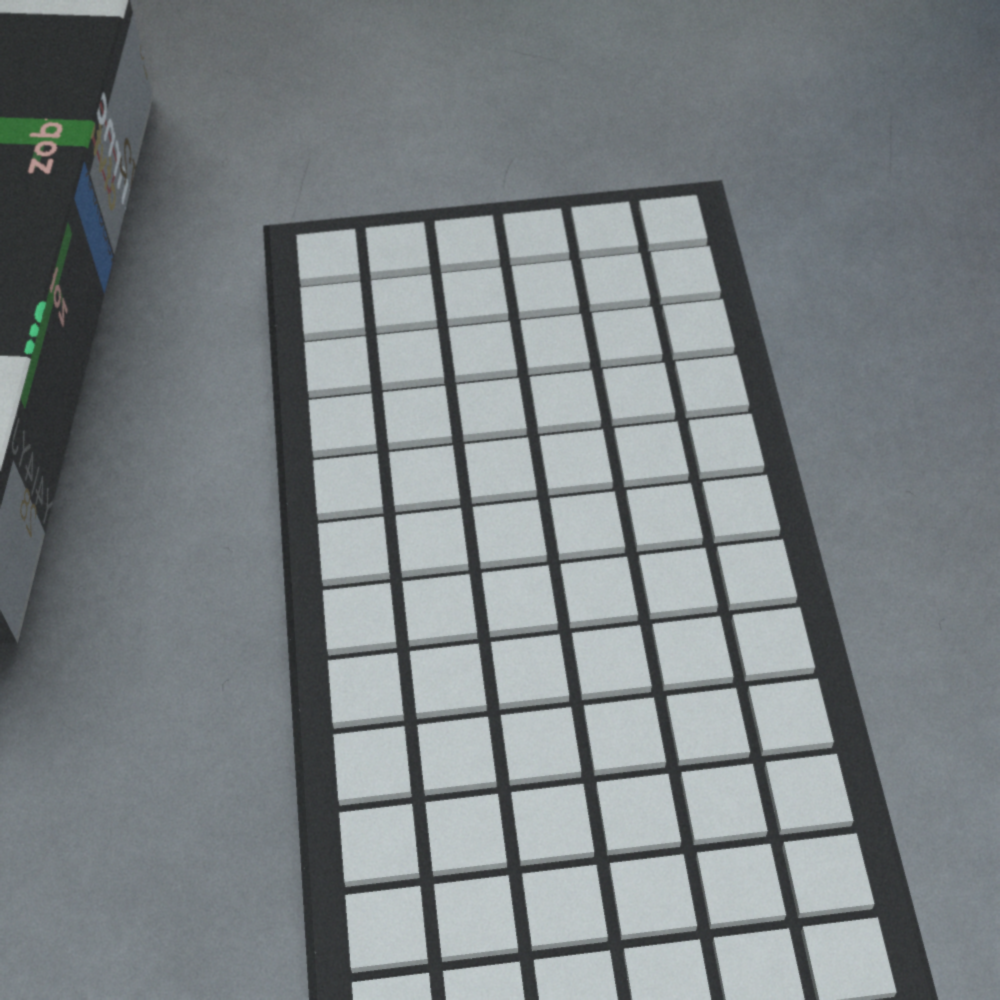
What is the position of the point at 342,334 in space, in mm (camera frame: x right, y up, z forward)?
(-42, 44, 456)

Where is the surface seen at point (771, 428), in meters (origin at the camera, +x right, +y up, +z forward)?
(0.069, 0.018, 0.438)

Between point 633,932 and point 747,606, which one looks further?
point 747,606

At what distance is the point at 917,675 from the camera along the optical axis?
0.414 meters

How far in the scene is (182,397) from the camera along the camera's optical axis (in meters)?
0.464

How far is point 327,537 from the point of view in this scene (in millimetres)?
418

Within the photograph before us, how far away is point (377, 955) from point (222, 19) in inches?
12.44

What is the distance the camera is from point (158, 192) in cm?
50.6

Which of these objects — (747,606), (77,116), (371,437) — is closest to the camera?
(747,606)

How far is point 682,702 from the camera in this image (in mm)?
392

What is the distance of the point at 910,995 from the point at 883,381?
6.78 inches

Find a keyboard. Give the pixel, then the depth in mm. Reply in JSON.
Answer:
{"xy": [564, 620], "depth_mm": 408}

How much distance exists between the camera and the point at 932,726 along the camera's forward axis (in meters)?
0.407

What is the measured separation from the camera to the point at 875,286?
0.482 m

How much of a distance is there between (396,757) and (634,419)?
0.110 m

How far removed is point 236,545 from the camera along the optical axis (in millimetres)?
438
